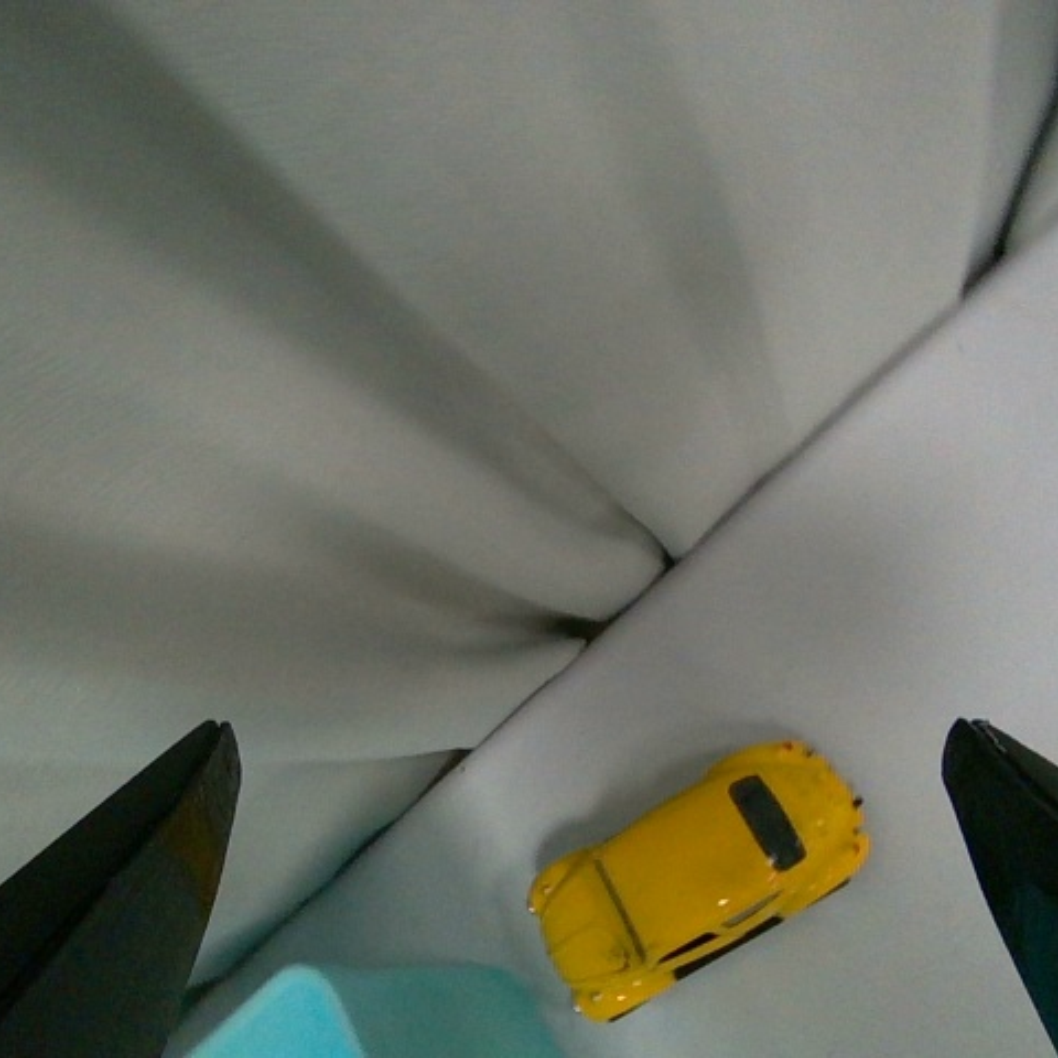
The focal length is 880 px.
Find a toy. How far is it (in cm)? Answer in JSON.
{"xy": [704, 876], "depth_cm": 23.8}
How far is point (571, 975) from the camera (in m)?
0.263
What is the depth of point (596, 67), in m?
0.119
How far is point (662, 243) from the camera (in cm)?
15.6
